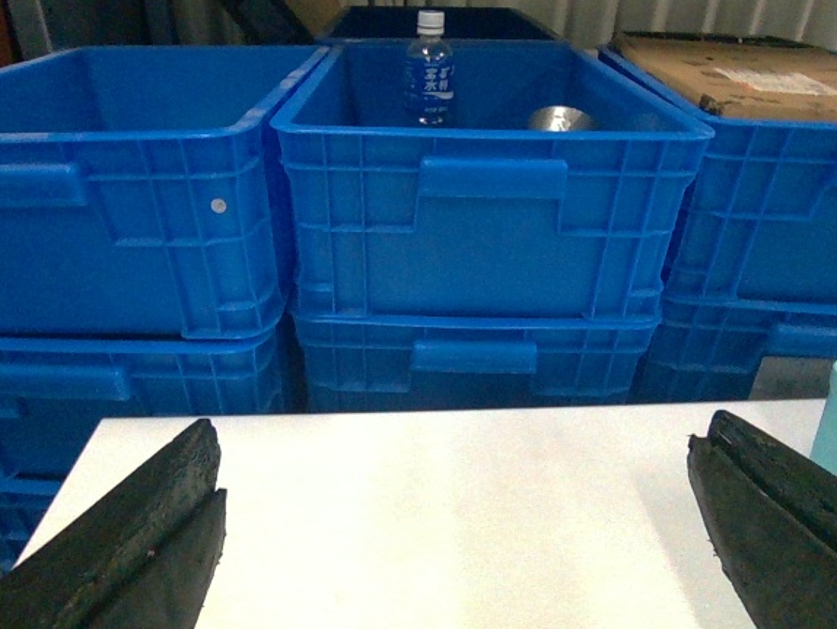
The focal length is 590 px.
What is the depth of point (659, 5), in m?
1.788
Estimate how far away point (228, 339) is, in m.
0.455
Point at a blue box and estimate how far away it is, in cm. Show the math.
Position in the image: (487, 216)
Endpoints: (290, 177), (689, 182)
Apparent size = √((689 − 290)² + (182 − 177)²) = 399 px
True size ≈ 29.1 cm
Depth = focal length × true size ÷ apparent size = 590 × 29.1 ÷ 399 = 43.0 cm
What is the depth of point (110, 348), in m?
0.454
